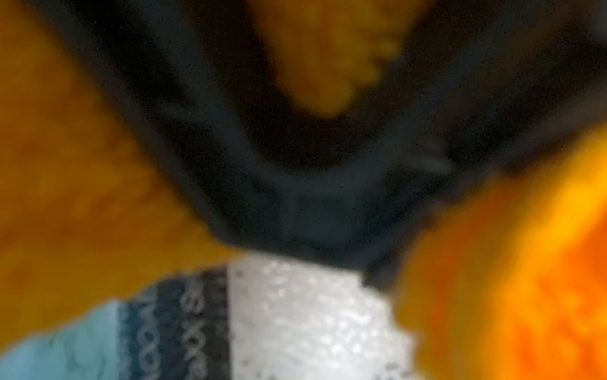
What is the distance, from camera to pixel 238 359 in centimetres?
6.5

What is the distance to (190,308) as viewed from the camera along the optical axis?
65mm

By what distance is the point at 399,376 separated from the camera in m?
0.07

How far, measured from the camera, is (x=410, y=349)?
2.59 inches

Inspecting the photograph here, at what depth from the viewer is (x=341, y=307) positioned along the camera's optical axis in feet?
0.21

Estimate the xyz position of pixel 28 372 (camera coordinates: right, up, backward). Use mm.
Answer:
(-59, -36, -113)

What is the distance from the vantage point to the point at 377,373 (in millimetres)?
66

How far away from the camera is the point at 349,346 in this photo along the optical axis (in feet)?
0.21

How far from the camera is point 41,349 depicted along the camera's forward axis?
0.11m

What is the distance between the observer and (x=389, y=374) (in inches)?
2.60
